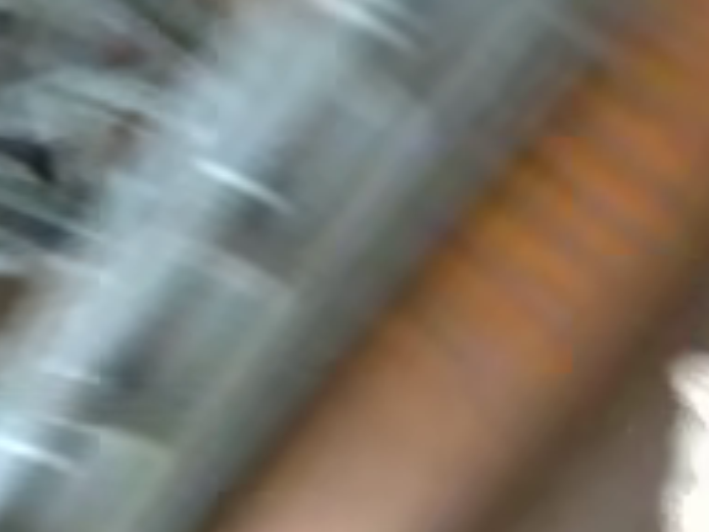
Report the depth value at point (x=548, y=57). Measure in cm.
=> around 26.6 centimetres
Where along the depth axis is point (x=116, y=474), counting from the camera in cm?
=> around 22.9 centimetres
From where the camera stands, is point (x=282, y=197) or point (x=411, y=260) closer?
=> point (x=282, y=197)
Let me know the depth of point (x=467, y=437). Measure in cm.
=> around 26.7 centimetres
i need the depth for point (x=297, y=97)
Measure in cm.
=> around 19.9 centimetres
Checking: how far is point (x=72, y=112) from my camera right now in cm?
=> around 30.1 centimetres
